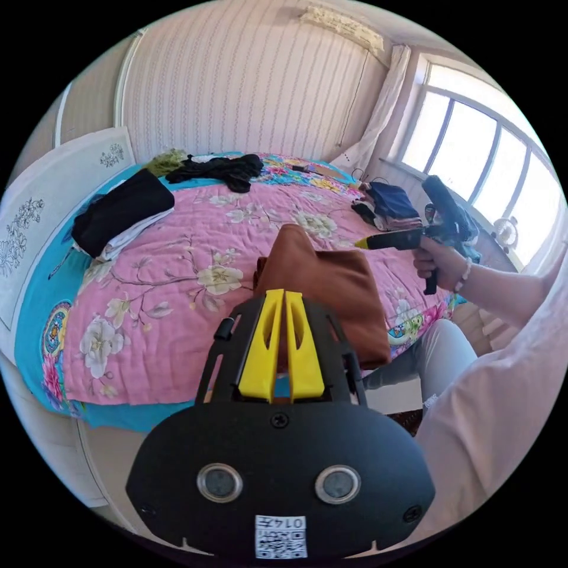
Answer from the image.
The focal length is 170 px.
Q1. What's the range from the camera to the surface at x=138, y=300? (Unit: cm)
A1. Approximately 29.0 centimetres.

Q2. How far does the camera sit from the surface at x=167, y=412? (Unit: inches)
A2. I'd estimate 8.3 inches.

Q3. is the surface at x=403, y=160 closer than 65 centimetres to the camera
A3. no

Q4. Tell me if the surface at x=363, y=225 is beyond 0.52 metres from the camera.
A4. yes

